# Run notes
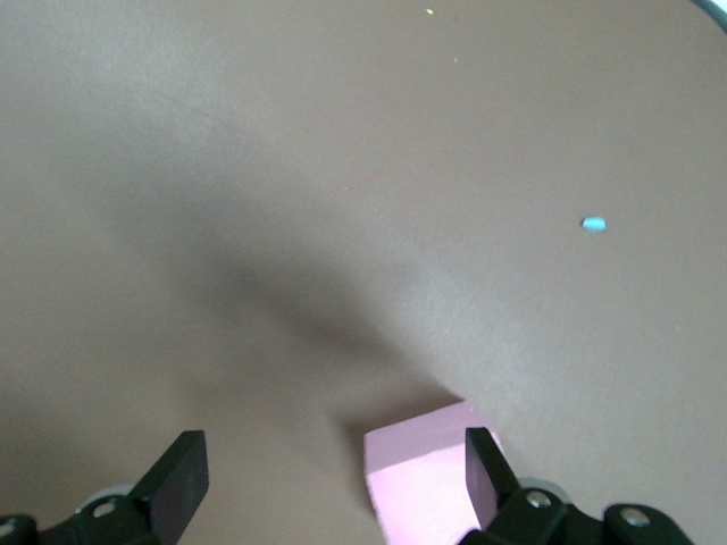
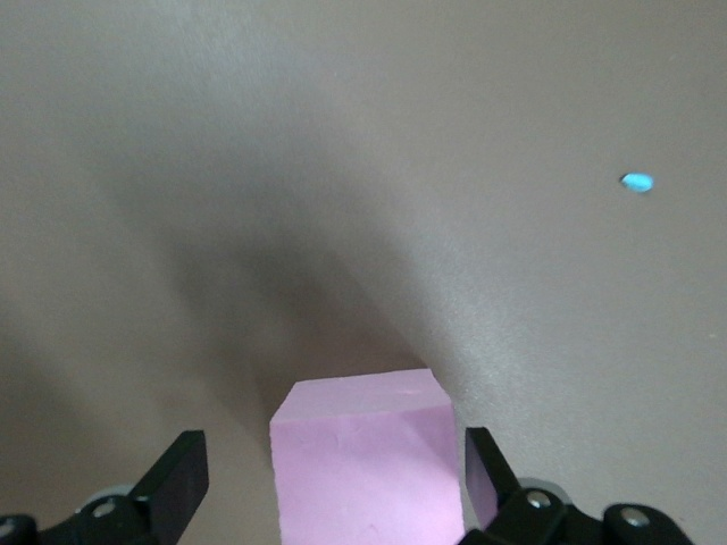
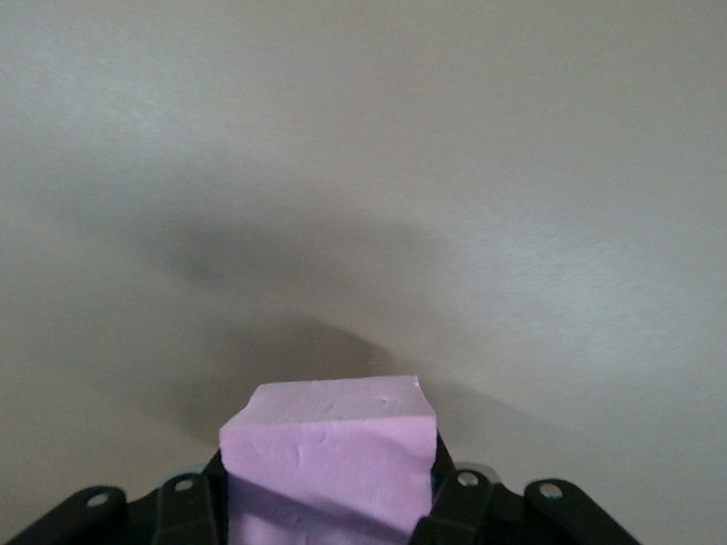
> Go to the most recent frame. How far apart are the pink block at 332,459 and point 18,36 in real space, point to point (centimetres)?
A straight line from the pink block at 332,459 to point 18,36 would be 25.2 centimeters long.
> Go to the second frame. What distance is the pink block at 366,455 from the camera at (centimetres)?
The camera's distance to the pink block at 366,455 comes out to 14.1 centimeters.
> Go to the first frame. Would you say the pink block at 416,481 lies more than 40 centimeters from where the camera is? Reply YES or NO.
NO
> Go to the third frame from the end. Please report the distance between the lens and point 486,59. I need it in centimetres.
The scene depth at point 486,59 is 25.8 centimeters.
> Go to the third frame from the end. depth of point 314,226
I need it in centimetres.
The camera's distance to point 314,226 comes out to 25.6 centimeters.
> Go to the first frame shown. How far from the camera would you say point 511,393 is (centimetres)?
The camera sees point 511,393 at a depth of 25.2 centimeters.
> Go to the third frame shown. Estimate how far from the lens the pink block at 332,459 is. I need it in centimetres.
The image puts the pink block at 332,459 at a depth of 11.9 centimeters.
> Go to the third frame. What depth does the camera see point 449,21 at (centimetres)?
Point 449,21 is at a depth of 20.0 centimeters.
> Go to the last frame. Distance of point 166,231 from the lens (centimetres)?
The image puts point 166,231 at a depth of 21.4 centimeters.
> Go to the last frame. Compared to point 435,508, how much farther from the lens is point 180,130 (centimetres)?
The additional distance from the camera to point 180,130, beyond point 435,508, is 11.3 centimeters.
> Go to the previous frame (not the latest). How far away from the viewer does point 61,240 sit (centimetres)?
Point 61,240 appears at a camera distance of 20.1 centimeters.
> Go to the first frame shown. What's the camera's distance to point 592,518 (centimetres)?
Along the camera's viewing axis, point 592,518 is 10.5 centimeters out.
